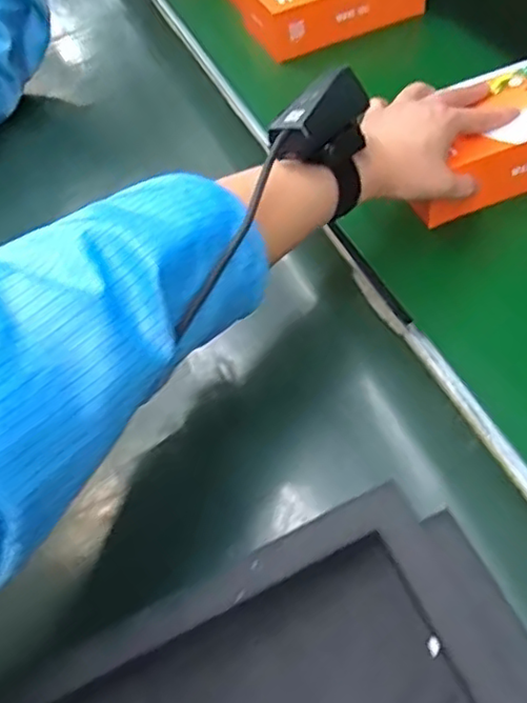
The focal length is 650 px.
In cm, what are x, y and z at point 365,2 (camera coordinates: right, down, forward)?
(11.1, -38.2, 68.8)

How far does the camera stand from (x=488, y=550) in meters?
0.358

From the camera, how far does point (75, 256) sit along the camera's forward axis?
306mm

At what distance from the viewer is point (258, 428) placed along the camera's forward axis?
464 mm

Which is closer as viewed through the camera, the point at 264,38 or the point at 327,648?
the point at 327,648

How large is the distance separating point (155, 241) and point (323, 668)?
0.217 metres

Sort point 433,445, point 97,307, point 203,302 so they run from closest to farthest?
point 97,307 < point 203,302 < point 433,445

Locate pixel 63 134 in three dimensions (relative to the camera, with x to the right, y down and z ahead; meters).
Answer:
(-0.212, -0.231, 0.693)

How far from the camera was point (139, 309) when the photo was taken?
1.019 ft

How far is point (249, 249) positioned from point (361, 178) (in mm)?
119

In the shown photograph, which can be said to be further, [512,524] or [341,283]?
[341,283]

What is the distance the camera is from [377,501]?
1.054ft

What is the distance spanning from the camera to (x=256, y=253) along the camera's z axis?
1.219 ft

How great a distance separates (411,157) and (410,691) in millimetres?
324

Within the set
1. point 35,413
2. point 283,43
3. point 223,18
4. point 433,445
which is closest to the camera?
point 35,413

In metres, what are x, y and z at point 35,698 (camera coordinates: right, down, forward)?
(-0.102, 0.155, 0.304)

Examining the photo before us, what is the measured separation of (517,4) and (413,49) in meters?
0.618

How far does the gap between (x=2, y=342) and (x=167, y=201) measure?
122 mm

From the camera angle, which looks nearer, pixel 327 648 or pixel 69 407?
pixel 69 407

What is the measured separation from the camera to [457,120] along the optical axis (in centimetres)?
46.5

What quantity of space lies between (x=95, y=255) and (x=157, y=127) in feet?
1.423

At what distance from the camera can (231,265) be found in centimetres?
35.8

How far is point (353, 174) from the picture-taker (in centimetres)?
42.1
